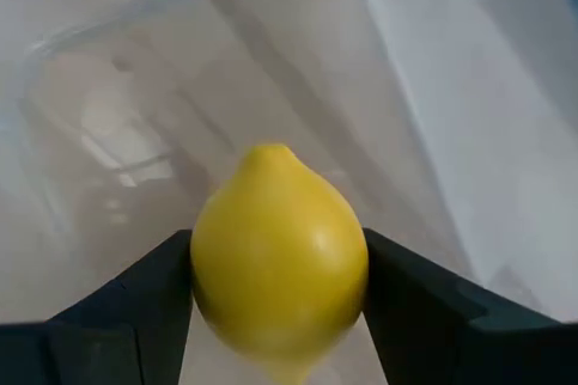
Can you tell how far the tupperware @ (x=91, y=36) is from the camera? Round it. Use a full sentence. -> Looking through the camera, the tupperware @ (x=91, y=36) is about 12 cm away.
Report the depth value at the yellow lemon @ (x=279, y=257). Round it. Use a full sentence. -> In camera coordinates, the yellow lemon @ (x=279, y=257) has a depth of 8 cm.
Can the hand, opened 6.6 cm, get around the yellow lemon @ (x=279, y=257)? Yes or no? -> yes
